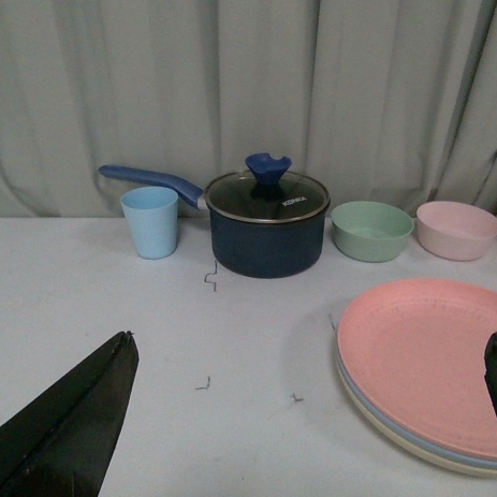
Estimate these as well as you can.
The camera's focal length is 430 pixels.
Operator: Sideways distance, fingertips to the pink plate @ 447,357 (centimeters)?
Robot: Right 17.8 centimeters
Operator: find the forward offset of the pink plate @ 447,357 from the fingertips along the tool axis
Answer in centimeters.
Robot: About 23.9 centimeters
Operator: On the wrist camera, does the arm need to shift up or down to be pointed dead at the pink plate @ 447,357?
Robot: Down
